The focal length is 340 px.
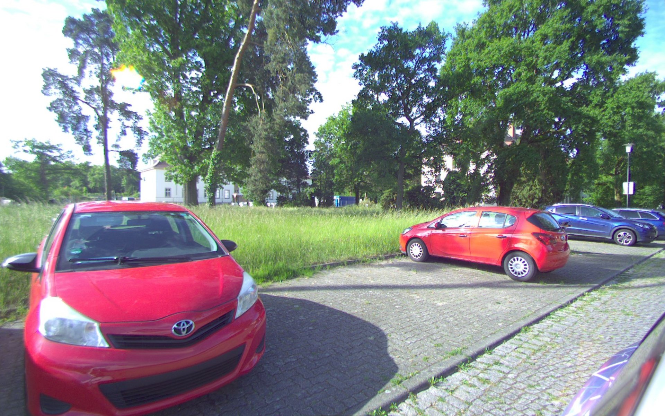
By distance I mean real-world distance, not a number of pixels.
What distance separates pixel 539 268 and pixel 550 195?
50.4 meters

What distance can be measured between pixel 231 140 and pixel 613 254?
24366 mm

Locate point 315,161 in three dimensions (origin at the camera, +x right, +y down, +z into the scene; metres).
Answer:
(-2.06, -6.50, 54.89)

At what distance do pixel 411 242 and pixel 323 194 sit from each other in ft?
144

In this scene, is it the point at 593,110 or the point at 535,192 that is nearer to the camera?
the point at 593,110

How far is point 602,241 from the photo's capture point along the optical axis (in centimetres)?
1442

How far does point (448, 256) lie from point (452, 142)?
27.5 meters

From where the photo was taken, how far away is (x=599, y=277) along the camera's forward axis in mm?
7386

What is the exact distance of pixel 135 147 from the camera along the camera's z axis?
39.0 meters

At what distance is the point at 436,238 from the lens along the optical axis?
8.51 meters

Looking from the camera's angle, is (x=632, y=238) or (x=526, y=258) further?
(x=632, y=238)

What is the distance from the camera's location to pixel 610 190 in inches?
2357

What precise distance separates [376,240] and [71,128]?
41.5m

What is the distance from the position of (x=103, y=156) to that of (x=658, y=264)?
4384 centimetres

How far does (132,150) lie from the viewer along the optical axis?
38.0 metres

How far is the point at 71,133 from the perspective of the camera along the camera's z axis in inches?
1470

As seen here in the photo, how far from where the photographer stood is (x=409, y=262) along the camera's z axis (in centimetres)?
878

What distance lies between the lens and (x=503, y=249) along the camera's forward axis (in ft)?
24.1

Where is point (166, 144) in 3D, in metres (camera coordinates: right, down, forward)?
(-13.14, -4.68, 27.89)

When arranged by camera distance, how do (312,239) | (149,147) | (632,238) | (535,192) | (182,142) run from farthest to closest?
1. (535,192)
2. (149,147)
3. (182,142)
4. (632,238)
5. (312,239)

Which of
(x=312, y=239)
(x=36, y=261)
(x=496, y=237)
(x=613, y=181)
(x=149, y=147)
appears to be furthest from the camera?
(x=613, y=181)

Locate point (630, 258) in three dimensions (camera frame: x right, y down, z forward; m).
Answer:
(8.67, 1.50, 9.84)

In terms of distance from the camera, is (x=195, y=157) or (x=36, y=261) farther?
(x=195, y=157)
